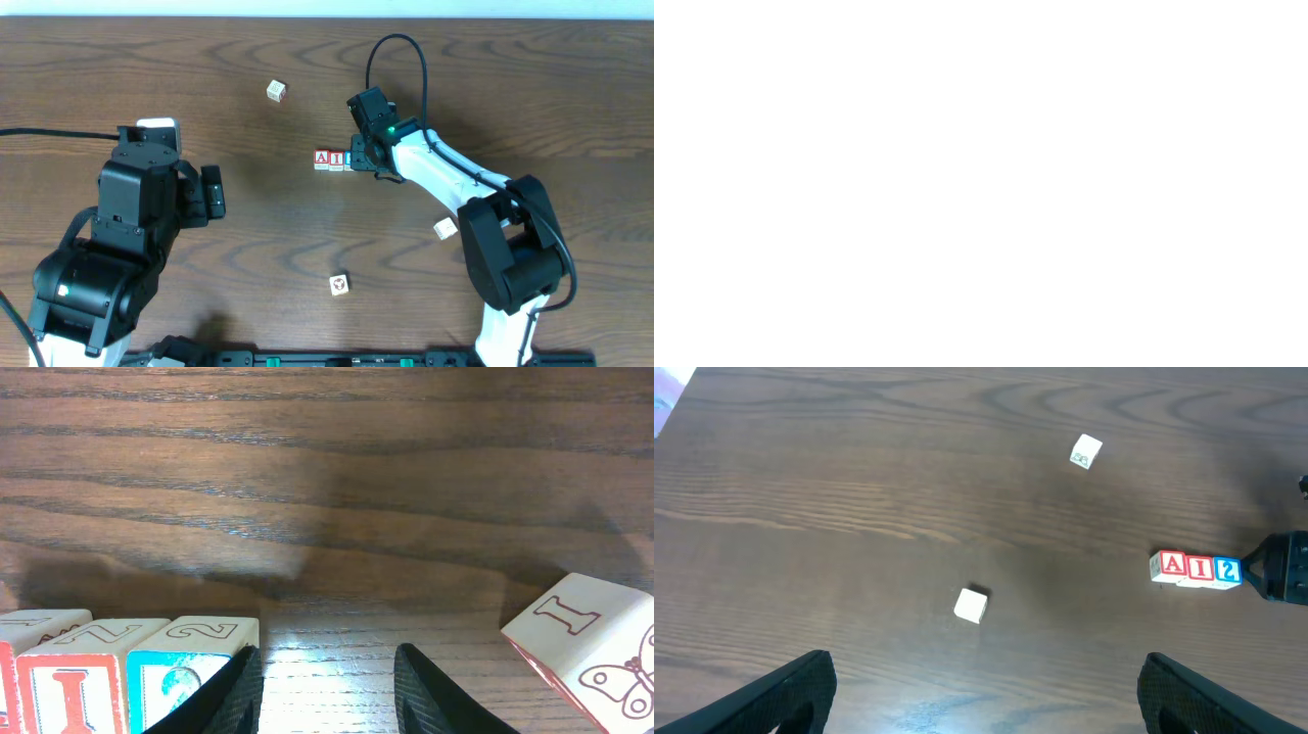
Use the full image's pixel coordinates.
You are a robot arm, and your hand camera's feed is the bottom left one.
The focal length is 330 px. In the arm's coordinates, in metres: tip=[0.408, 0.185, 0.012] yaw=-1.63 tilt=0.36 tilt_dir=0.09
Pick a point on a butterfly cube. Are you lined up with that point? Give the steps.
Butterfly cube: pixel (592, 642)
Spot straight below the gripper: (327, 643)
Error right in the picture ≈ 0.067 m
Error up in the picture ≈ 0.013 m
Picture right, in the arm's axes = (cos(yaw), sin(yaw)) = (cos(-1.63), sin(-1.63)) = (-0.059, -0.998)
Picture up, in the arm's axes = (-sin(yaw), cos(yaw)) = (0.998, -0.059)
Move = error right · picture right + error up · picture up = 0.067 · (-0.059, -0.998) + 0.013 · (0.998, -0.059) = (0.009, -0.068) m
New position = tip + move = (0.408, 0.185) + (0.009, -0.068) = (0.417, 0.117) m
Distance to move = √(0.009² + (-0.068)²) = 0.069 m
Lined up (within 0.02 m)? 0.069 ≥ 0.02, so no
